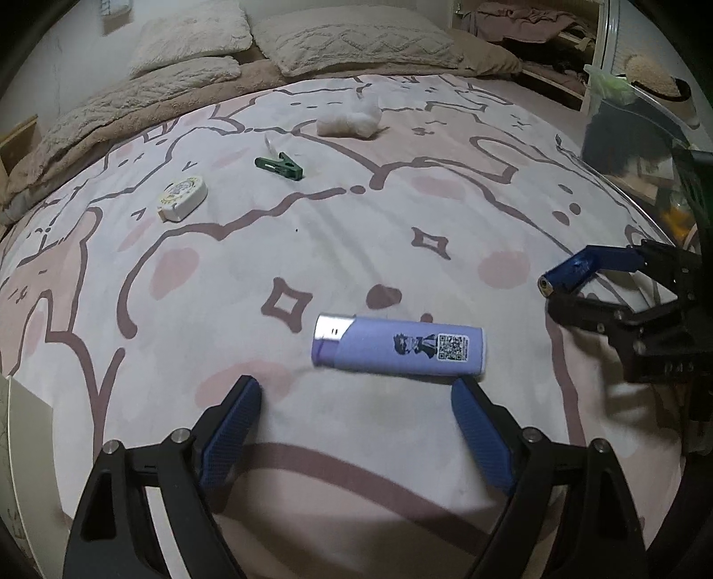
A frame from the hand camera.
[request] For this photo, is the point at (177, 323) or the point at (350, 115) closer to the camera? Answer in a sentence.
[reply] The point at (177, 323) is nearer.
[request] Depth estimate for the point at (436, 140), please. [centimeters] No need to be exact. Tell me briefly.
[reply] 28 cm.
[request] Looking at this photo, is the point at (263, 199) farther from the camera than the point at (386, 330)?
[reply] Yes
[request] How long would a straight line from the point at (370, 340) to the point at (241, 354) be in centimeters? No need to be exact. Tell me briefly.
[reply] Around 6 cm.
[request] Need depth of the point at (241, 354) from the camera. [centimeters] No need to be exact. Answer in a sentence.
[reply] It's roughly 12 cm from the lens.
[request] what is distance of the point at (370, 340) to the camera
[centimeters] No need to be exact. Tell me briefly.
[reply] Estimated at 12 cm.
